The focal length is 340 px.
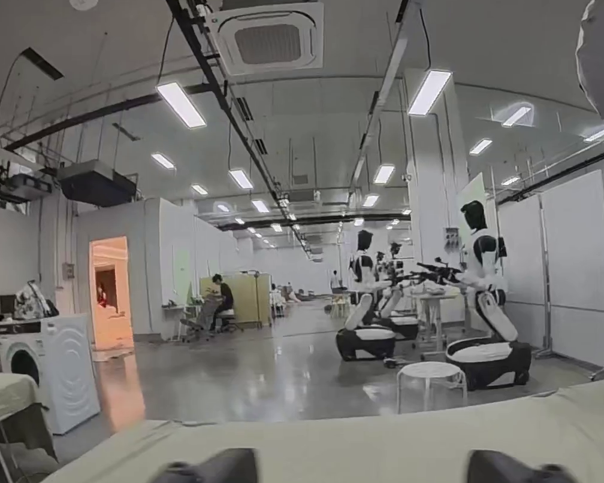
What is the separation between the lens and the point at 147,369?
433.0 centimetres

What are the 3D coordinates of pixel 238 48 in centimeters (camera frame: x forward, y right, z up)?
(308.4, -68.6, 193.5)

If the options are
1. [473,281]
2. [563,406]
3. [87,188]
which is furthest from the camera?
[87,188]

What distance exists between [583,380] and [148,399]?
4005 mm

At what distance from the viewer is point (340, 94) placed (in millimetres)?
7138

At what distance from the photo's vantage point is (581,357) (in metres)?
2.299

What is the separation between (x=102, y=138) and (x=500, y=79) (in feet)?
29.871

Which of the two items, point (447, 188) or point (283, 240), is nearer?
point (447, 188)

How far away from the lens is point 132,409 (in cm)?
256.7

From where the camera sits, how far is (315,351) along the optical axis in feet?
15.942

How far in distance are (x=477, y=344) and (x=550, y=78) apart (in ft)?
22.442

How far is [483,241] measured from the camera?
7.903 feet

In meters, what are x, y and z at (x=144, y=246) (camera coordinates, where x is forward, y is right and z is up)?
(7.078, -3.466, 0.007)

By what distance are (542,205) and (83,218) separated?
873.5 centimetres

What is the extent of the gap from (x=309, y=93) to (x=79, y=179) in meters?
4.975

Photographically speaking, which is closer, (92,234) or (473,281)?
(473,281)

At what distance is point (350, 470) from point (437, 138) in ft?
22.017

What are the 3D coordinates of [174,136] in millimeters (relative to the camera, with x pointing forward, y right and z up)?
(8265, -3276, 2755)

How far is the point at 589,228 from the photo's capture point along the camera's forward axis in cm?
226.7

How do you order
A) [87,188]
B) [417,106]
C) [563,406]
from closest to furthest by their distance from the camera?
[563,406]
[417,106]
[87,188]

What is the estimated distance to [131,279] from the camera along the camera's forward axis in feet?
22.993

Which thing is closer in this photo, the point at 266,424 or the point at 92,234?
the point at 266,424

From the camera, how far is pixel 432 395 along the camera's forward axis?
144.8 cm
